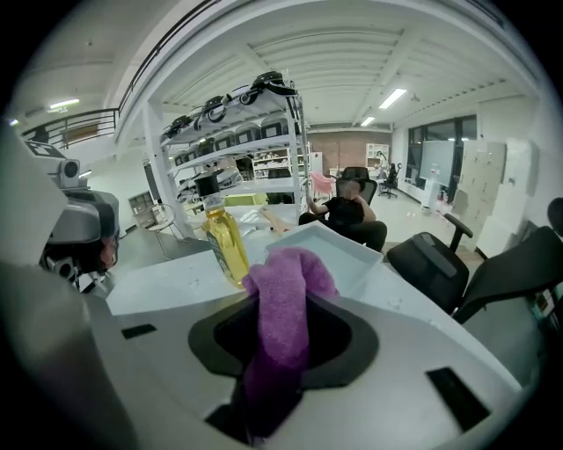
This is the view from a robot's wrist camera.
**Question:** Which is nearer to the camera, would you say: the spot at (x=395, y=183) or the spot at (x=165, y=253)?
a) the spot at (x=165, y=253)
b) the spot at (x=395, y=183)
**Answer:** a

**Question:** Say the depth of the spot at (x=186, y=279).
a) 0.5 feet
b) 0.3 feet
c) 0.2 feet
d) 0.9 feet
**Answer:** d

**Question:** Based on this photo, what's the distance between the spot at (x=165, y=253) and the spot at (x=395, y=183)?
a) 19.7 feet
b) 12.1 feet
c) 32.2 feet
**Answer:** a

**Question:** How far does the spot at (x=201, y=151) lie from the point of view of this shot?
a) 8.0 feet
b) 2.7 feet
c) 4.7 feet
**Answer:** c

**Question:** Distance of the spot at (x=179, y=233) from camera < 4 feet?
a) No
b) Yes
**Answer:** a

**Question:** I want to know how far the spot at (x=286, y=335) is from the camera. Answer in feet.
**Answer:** 0.2 feet.

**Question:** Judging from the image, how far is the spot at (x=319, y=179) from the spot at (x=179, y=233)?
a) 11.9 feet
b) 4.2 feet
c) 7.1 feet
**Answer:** a

